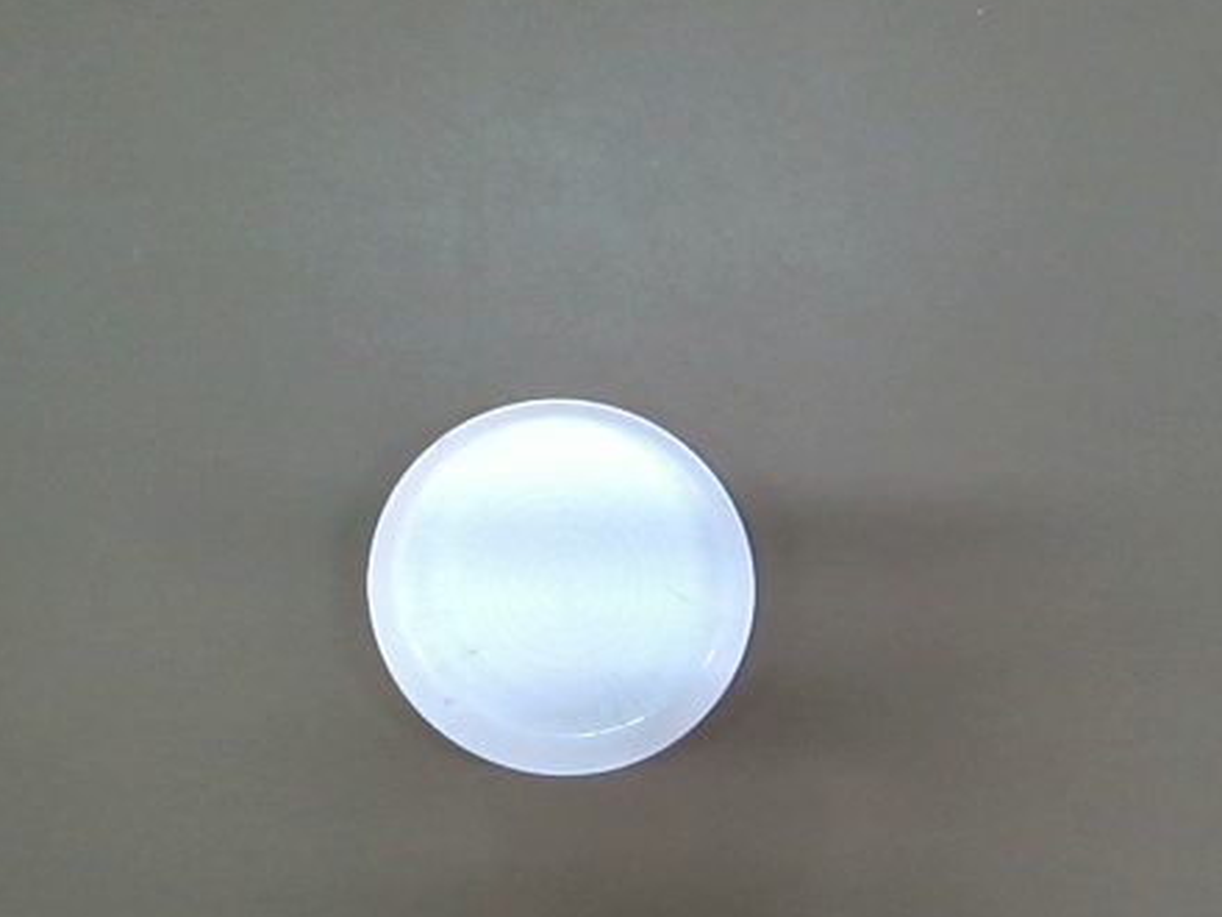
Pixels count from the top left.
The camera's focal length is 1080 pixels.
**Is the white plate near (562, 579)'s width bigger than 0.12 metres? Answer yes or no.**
yes

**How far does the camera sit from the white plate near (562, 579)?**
52.7 centimetres, roughly.

